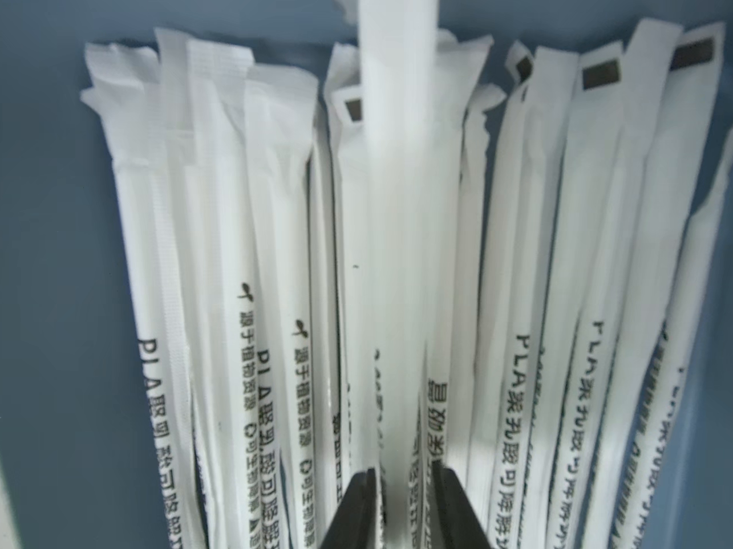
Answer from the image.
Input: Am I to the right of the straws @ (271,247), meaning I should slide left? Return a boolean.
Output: True
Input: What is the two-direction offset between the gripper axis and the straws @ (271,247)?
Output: Left: 3.4 centimeters; up: 4.9 centimeters
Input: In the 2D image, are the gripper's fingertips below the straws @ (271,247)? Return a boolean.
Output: True
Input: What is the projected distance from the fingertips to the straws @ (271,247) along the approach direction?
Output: 3.0 centimeters
